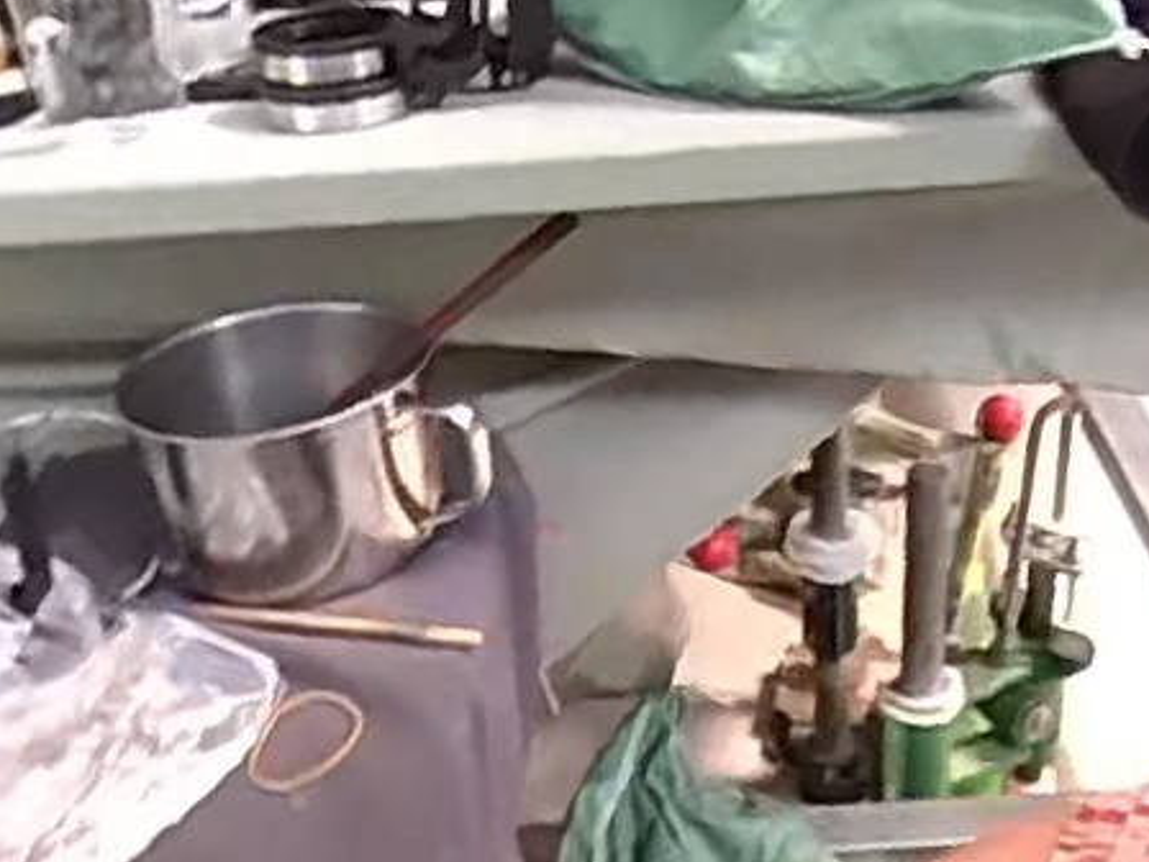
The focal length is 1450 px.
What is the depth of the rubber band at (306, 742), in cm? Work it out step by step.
Edges: (340, 692), (273, 794)
Physical size ~ 4.6 cm
Size in the image = sqrt((340 - 273)**2 + (794 - 692)**2) = 122 px
Distance from the camera = focal length * physical size / size in the image = 1450 * 4.6 / 122 = 54.7 cm
